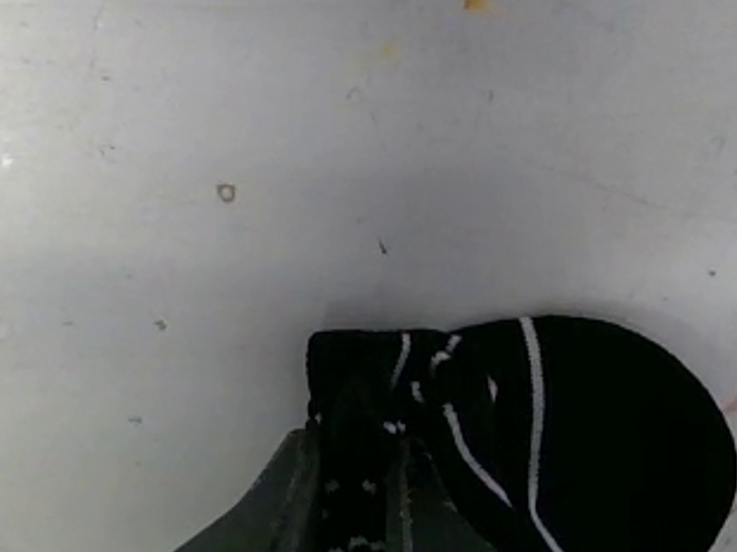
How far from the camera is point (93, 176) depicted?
0.129m

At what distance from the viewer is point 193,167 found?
0.432 feet

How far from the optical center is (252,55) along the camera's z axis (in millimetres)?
127

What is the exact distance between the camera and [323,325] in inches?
5.78

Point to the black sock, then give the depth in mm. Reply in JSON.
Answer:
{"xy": [572, 446], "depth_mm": 160}

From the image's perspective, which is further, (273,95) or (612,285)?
(612,285)

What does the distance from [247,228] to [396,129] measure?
2.6 cm

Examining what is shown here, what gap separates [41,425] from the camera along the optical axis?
0.143m

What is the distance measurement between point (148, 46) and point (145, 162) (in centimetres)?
1.6

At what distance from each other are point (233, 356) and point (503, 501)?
0.171 feet

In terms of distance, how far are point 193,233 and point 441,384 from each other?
0.149ft

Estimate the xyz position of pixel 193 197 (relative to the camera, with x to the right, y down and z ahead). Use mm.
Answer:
(-25, -11, 133)

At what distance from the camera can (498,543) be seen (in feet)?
0.523

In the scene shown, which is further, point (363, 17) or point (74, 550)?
point (74, 550)

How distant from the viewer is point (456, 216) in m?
0.144

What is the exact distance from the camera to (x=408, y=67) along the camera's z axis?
13.2cm

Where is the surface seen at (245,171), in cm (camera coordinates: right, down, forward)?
(-1.7, -1.5, 13.3)

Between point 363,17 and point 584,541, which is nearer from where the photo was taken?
point 363,17
